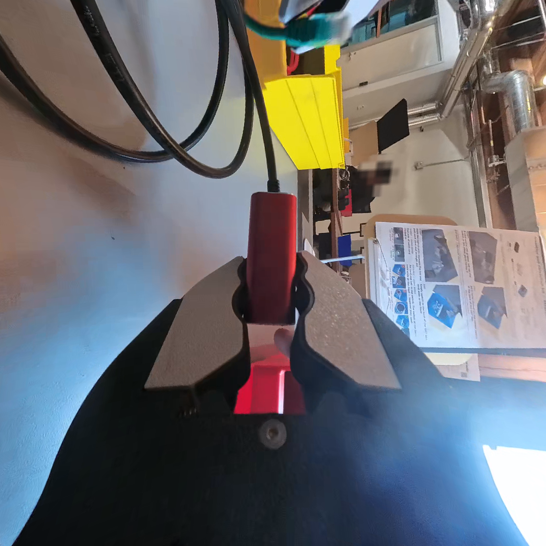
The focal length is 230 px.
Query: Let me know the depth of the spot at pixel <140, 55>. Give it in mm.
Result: About 135 mm.
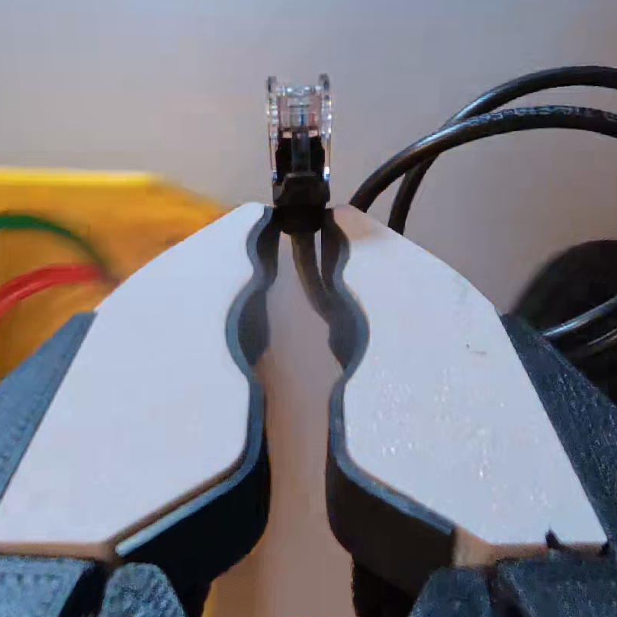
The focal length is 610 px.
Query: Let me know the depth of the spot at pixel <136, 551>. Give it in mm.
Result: About 66 mm.
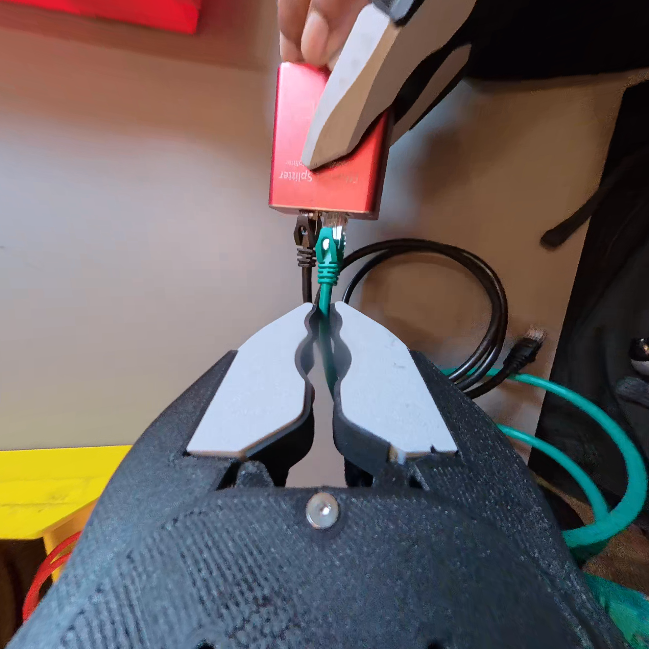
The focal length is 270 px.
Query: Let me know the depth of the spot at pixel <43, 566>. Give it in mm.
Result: About 229 mm.
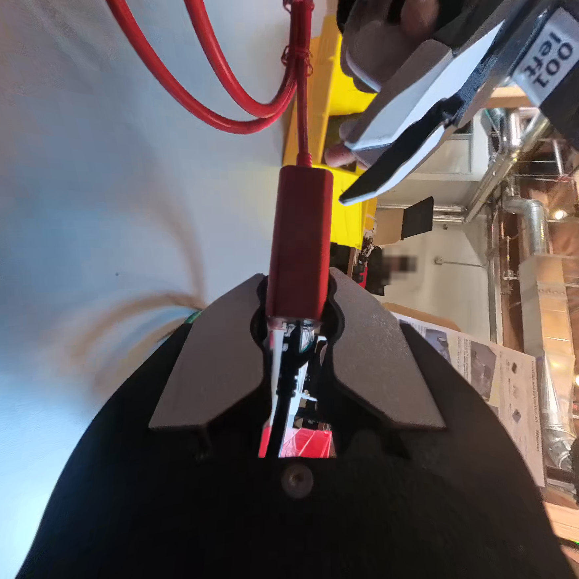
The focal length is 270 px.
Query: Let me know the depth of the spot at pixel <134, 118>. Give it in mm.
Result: About 139 mm.
